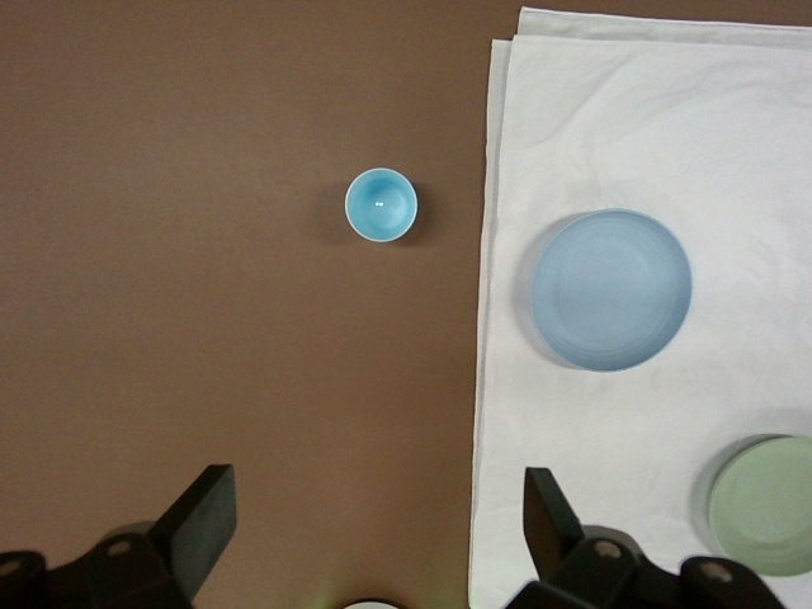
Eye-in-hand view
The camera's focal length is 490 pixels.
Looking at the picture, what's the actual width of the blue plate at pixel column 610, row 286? 19.7 centimetres
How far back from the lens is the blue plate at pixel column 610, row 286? 60.6 centimetres
